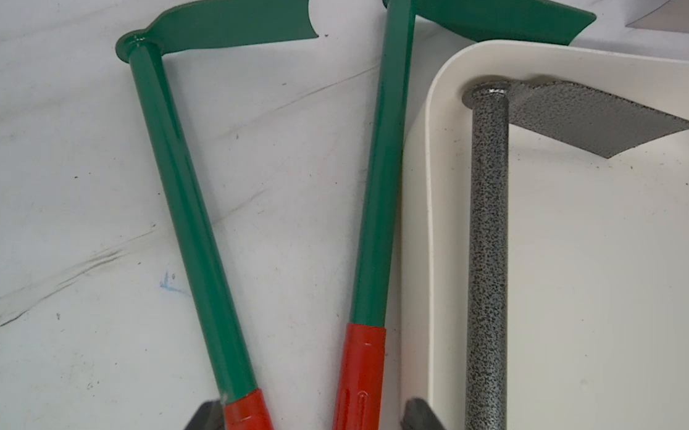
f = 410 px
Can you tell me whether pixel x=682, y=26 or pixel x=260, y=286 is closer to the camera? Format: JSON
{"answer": "pixel x=260, y=286"}
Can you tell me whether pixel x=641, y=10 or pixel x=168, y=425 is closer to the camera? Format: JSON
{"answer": "pixel x=168, y=425"}
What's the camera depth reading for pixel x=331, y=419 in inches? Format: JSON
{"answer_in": 10.2}
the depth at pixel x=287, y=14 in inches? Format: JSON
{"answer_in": 10.4}
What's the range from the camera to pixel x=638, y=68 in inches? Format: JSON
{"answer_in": 10.6}
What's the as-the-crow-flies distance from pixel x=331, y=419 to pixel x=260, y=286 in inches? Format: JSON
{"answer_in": 3.3}
